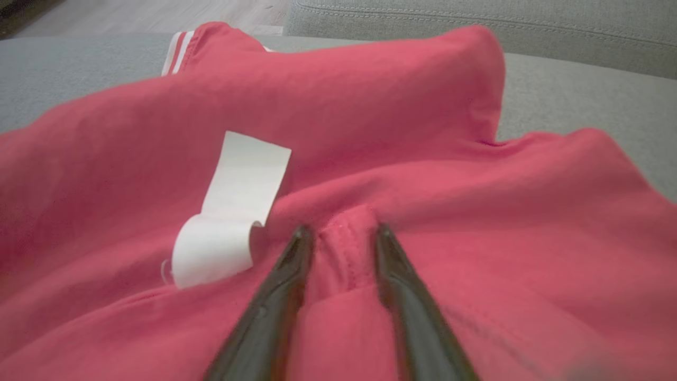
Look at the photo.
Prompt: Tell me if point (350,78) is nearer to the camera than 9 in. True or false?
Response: True

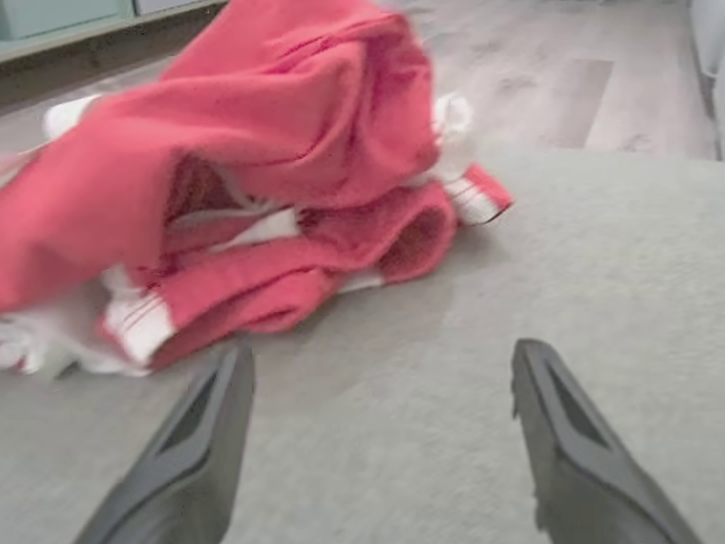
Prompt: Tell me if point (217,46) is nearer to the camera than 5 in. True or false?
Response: False

